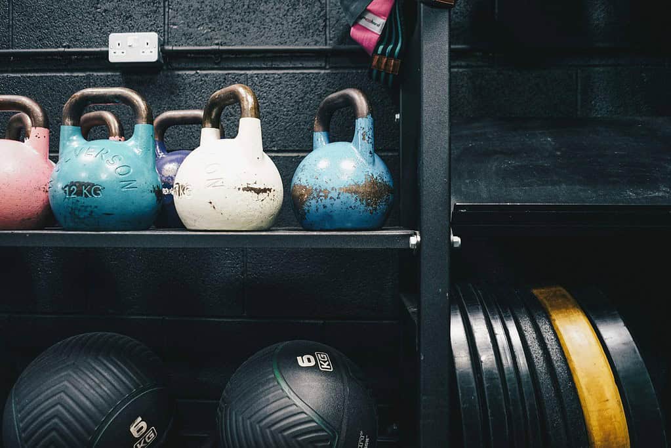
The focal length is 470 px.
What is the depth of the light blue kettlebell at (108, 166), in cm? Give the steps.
Edge pixels: (105, 87), (105, 230)
Actual size ~ 28.1 cm
Size in the image = 230 - 87 = 143 px
Distance from the camera = focal length * actual size / size in the image = 470 * 28.1 / 143 = 92.4 cm
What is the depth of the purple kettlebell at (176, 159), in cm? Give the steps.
Edge pixels: (178, 110), (178, 228)
Actual size ~ 28.1 cm
Size in the image = 228 - 110 = 118 px
Distance from the camera = focal length * actual size / size in the image = 470 * 28.1 / 118 = 111.9 cm
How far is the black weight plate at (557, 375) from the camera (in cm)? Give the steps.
Edge pixels: (534, 295), (559, 447)
Actual size ~ 29.3 cm
Size in the image = sqrt((559 - 534)**2 + (447 - 295)**2) = 154 px
Distance from the camera = focal length * actual size / size in the image = 470 * 29.3 / 154 = 89.4 cm
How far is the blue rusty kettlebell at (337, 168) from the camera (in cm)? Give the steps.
Edge pixels: (343, 89), (343, 230)
Actual size ~ 28.6 cm
Size in the image = 230 - 89 = 141 px
Distance from the camera = focal length * actual size / size in the image = 470 * 28.6 / 141 = 95.3 cm
